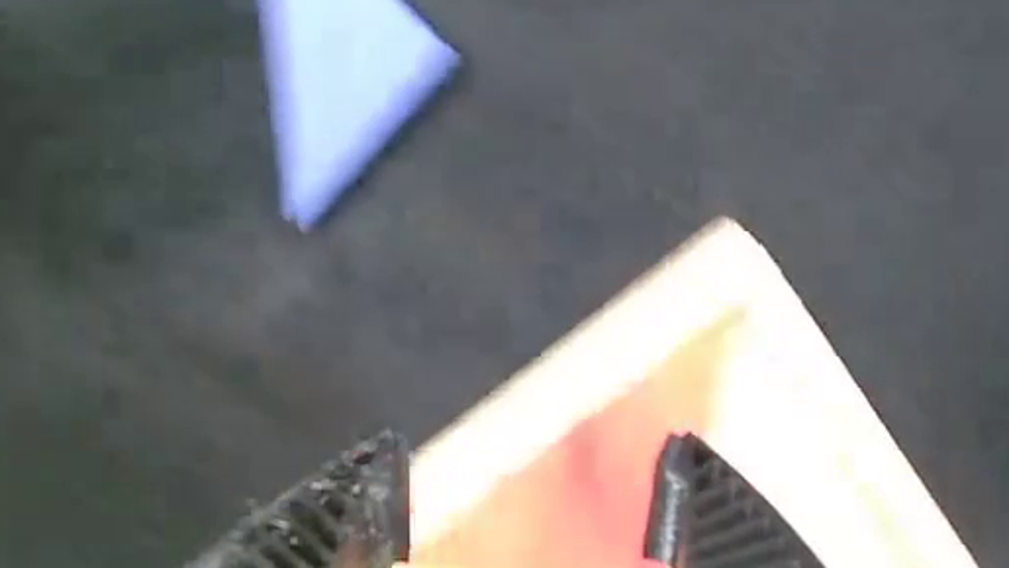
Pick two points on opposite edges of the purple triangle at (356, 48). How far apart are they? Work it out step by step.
True size ≈ 3.7 cm
Edge pixels: (265, 60), (441, 38)
Size in pixels = √((441 - 265)² + (60 - 38)²) = 177 px
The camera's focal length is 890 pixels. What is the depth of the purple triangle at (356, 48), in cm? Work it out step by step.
Distance from the camera = focal length · true size / size in pixels = 890 · 3.7 / 177 = 18.6 cm
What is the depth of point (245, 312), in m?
0.196
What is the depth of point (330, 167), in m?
0.191
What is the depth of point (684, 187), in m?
0.197
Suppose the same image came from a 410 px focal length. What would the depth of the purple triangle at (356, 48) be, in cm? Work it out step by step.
Distance from the camera = focal length · true size / size in pixels = 410 · 3.7 / 177 = 8.6 cm
